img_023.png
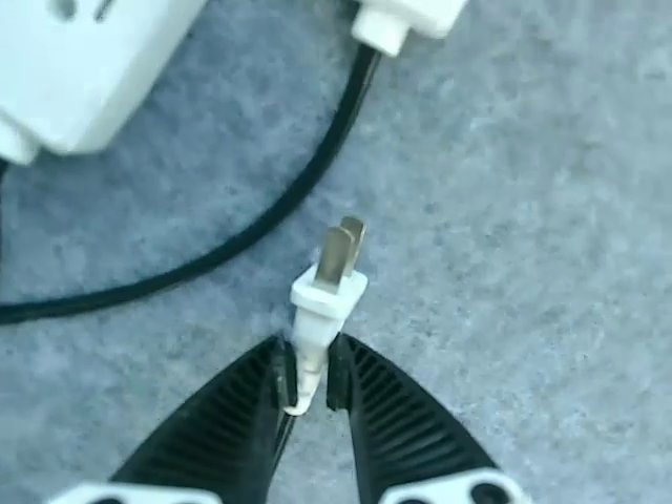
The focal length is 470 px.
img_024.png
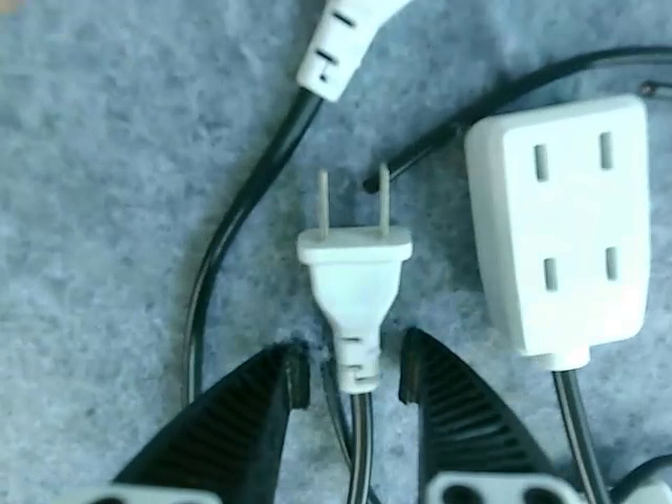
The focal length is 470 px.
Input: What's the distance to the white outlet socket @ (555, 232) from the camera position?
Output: 9.0 cm
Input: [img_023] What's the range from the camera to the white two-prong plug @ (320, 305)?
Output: 10.8 cm
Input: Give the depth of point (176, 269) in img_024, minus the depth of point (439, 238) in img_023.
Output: -2.1 cm
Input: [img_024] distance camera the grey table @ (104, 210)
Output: 10.2 cm
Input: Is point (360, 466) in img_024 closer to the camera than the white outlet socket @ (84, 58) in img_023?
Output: nope
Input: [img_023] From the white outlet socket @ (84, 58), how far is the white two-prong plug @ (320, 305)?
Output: 6.8 cm
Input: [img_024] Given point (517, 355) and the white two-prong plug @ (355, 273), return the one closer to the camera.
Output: the white two-prong plug @ (355, 273)
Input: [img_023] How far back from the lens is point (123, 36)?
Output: 8.9 cm
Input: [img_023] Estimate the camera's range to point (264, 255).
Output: 12.3 cm
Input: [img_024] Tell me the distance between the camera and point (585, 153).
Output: 8.6 cm
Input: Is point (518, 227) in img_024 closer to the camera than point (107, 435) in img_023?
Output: yep
